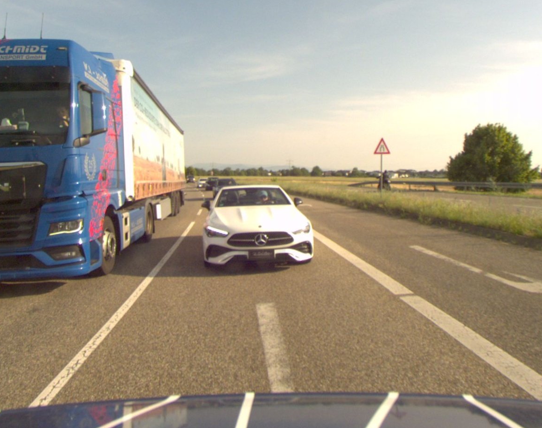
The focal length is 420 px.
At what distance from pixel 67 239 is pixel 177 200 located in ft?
39.7

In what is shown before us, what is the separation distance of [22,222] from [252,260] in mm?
3245

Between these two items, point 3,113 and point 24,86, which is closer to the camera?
point 24,86

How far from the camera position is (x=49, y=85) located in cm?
548

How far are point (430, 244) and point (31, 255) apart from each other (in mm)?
7990

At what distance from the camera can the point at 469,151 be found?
34601 millimetres

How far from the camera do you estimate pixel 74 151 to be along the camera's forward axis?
18.5 feet

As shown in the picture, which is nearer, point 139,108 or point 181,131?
point 139,108

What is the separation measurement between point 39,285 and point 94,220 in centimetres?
118

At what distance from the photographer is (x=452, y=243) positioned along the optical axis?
997cm

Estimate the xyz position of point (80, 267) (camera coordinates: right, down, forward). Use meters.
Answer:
(-2.62, 0.73, 5.77)

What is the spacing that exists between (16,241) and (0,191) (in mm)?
690

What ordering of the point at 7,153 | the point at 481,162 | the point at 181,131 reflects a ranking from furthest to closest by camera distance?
the point at 481,162 → the point at 181,131 → the point at 7,153

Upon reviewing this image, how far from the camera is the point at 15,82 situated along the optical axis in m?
5.47

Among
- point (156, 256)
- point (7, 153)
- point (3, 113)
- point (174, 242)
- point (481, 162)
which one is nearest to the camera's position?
point (7, 153)

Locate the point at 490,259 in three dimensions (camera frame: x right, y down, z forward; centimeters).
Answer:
(404, 82, 818)

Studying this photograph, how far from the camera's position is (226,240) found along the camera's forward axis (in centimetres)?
661

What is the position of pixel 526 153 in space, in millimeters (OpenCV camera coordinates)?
(19893, -4811, 34119)

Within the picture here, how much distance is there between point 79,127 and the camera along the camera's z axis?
5.88m

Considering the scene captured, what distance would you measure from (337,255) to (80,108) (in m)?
5.63

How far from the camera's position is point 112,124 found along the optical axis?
7.57 meters

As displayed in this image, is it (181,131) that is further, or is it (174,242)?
(181,131)

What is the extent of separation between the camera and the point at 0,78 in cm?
535
